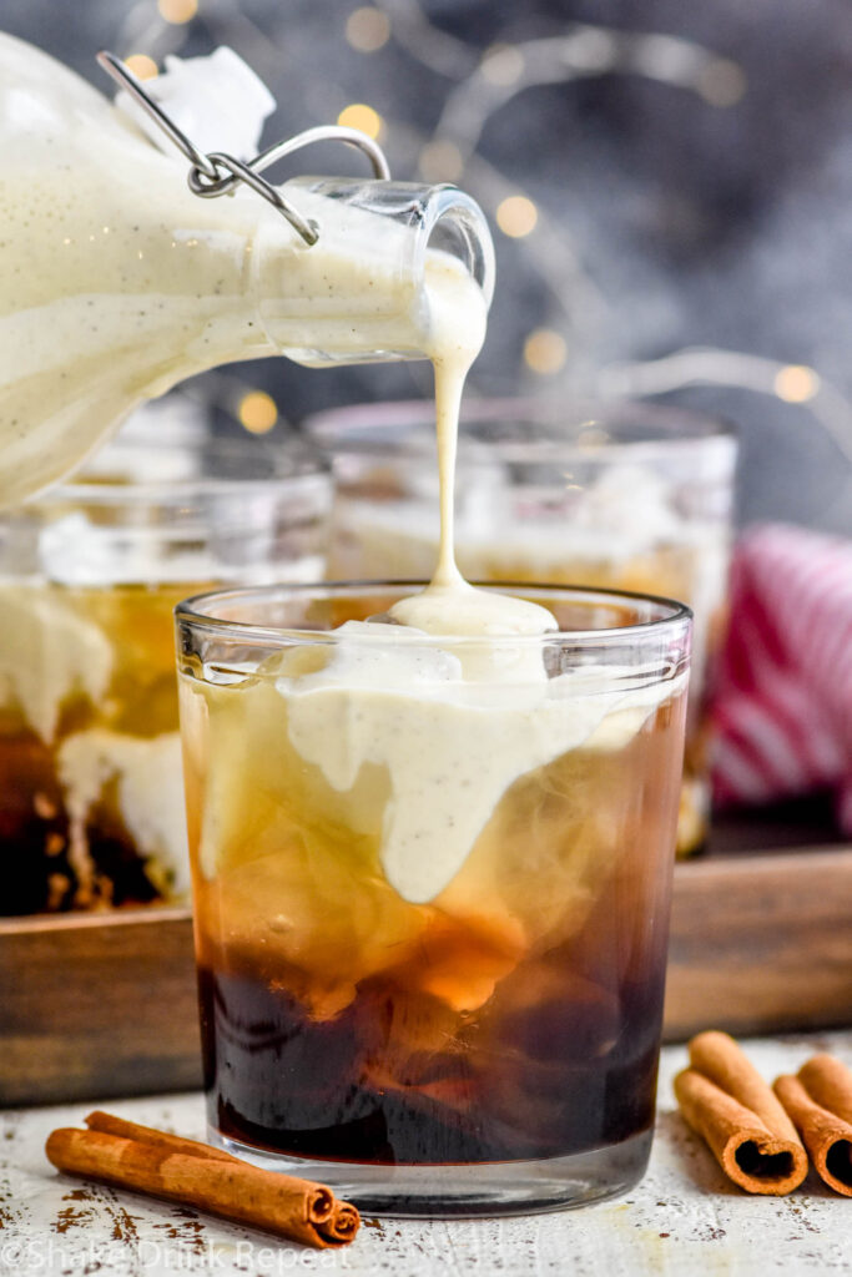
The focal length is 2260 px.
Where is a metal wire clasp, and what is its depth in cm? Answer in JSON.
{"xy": [235, 170], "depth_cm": 36.7}
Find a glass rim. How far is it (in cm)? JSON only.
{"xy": [427, 640], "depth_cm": 36.0}
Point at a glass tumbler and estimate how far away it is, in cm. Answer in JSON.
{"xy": [432, 889], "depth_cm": 36.3}
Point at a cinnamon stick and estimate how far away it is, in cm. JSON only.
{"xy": [203, 1180], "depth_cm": 37.3}
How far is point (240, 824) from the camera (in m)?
0.375
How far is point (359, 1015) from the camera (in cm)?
36.9
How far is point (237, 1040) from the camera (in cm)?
38.1
